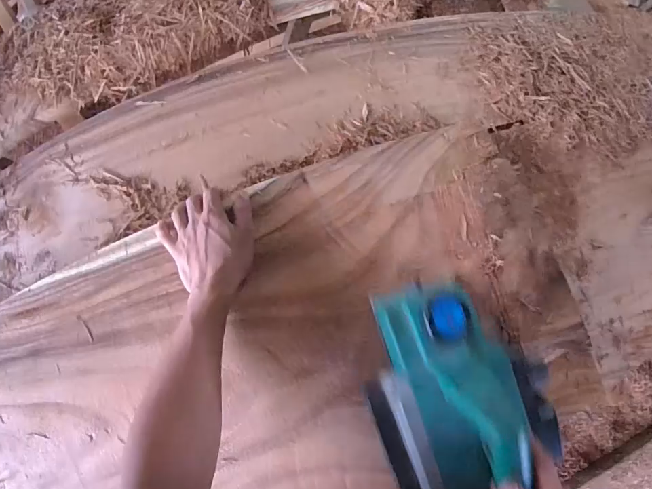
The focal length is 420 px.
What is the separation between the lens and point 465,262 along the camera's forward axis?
480 millimetres

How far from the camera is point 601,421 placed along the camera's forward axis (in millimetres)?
1204

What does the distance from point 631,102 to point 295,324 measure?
0.746 meters

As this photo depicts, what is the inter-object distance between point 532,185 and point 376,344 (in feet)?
1.111

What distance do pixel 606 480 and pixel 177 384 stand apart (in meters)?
1.452

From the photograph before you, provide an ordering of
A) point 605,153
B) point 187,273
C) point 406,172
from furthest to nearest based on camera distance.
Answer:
point 605,153 > point 406,172 > point 187,273

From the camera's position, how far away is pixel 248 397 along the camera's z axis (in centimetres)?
43.9

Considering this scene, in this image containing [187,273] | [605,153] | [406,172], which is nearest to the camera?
[187,273]

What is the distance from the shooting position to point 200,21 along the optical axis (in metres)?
0.639

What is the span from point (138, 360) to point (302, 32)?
2.915ft

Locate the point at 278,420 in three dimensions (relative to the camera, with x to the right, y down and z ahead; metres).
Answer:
(-0.059, 0.191, 0.431)

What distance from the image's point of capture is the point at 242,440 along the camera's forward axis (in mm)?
424

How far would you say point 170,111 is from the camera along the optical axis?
0.603 metres

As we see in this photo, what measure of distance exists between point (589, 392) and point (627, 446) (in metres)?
1.022

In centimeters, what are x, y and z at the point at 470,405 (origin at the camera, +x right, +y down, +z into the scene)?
(11.3, 13.0, 30.4)

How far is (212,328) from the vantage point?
40.6cm

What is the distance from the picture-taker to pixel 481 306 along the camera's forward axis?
46.8 centimetres

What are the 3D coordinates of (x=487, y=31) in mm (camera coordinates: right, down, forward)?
(278, -406, 664)

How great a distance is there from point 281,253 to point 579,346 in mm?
387

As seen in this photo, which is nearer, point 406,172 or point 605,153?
point 406,172

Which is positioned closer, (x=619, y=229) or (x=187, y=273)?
(x=187, y=273)

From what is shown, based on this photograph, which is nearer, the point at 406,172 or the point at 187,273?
the point at 187,273

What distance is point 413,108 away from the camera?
1.975ft
